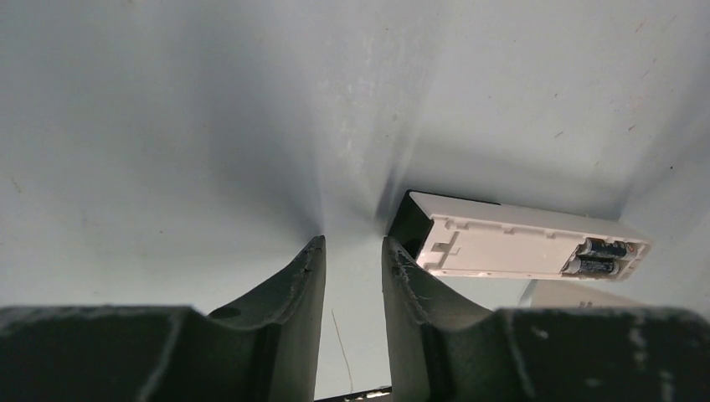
Input: How far apart, point to point, are pixel [100, 100] and pixel [269, 151] (centimetres)?
Output: 5 centimeters
Input: Depth order question: does pixel [100, 100] come after pixel [601, 98] going away from the camera? (yes/no)
Output: No
Input: What's the distance to pixel [428, 298] from the camera position (centimetres)?
Output: 8 centimeters
Input: Work out how far pixel [666, 34] is from the camera's viewpoint. I need it in centimetres.
Output: 15 centimeters
Input: Pixel [536, 66] — depth (centimetres)?
Output: 14 centimeters
Input: Give me the depth of pixel [689, 240]. I need it in centimetres.
Output: 25 centimeters
Input: How distant is pixel [666, 34] from pixel [428, 298] (centimetres)?
Output: 16 centimeters
Input: In this picture, how far from the camera is pixel [269, 151] (centimetres)?
Output: 12 centimeters
